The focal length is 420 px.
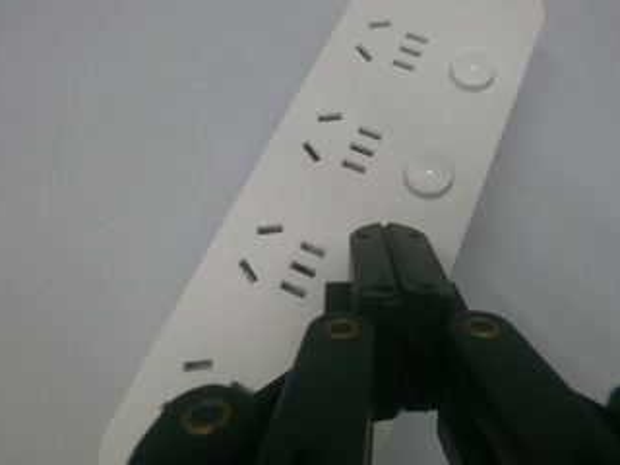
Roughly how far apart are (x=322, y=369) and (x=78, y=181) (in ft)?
0.494

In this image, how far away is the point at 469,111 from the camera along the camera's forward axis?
13.3 cm

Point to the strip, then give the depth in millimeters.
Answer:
(355, 185), 127 millimeters

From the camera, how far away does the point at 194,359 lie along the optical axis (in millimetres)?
114

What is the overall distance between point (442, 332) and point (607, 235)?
0.117m

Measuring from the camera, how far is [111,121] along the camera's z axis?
181 millimetres

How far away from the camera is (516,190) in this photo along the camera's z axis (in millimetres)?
156

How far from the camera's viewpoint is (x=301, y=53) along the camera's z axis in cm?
18.5

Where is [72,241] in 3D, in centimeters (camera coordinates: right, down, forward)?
(-8.9, 0.3, 16.4)

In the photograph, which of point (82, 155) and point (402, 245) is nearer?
point (402, 245)

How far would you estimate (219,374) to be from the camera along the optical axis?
4.42 inches

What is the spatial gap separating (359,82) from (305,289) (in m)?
0.072

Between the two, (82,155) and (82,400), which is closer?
(82,400)

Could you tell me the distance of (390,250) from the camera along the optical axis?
87mm

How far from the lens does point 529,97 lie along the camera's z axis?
168 millimetres

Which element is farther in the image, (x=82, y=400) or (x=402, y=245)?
(x=82, y=400)

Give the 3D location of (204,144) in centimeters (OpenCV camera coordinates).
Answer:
(-4.2, -3.6, 17.3)

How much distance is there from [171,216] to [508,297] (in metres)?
0.127
